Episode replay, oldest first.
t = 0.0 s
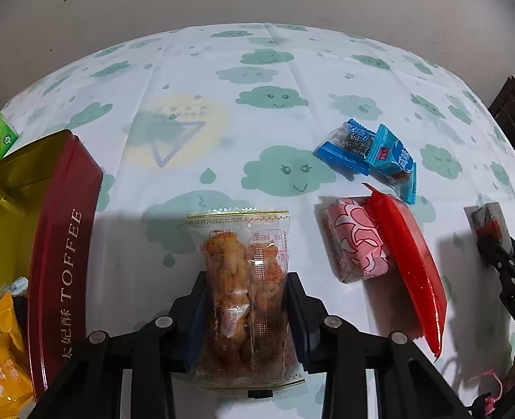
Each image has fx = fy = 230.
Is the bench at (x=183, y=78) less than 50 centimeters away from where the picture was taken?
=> yes
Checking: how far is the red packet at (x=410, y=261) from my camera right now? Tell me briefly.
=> I'd say 9.7 centimeters.
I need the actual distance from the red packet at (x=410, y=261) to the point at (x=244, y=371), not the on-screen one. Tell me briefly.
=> Best guess: 9.7 centimeters.
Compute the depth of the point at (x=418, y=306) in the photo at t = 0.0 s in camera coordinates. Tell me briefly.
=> It's roughly 9.0 centimeters from the lens.
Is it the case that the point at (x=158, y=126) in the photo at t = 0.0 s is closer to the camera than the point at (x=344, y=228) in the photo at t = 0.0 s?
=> no
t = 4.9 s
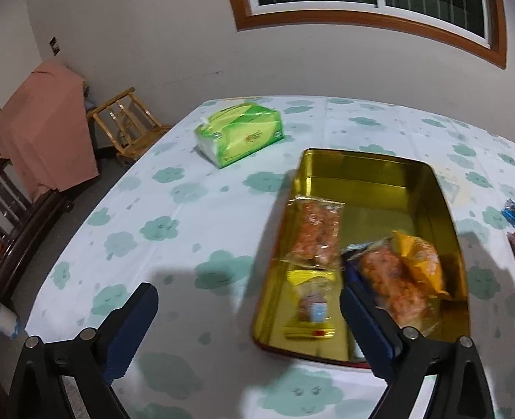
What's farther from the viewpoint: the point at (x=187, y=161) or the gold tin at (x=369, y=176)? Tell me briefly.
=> The point at (x=187, y=161) is farther.
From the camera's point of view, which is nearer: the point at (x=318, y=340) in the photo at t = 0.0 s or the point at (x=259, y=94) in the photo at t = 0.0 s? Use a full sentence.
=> The point at (x=318, y=340) in the photo at t = 0.0 s is closer to the camera.
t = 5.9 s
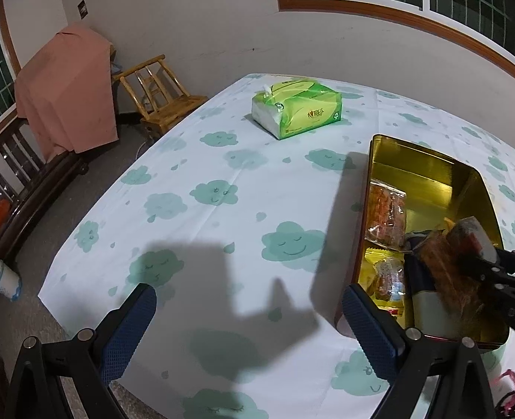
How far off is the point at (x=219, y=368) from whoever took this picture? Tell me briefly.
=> It's 15.3 centimeters away.
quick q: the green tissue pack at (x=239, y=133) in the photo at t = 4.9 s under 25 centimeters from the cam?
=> no
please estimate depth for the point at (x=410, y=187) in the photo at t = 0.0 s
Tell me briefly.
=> Somewhere near 15.2 centimeters.
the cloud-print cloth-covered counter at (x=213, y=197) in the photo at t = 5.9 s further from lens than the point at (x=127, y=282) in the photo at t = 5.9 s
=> yes
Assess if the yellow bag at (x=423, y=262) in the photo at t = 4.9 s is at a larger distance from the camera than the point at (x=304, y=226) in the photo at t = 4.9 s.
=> no
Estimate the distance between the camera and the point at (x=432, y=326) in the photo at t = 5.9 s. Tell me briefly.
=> About 13.1 centimeters.
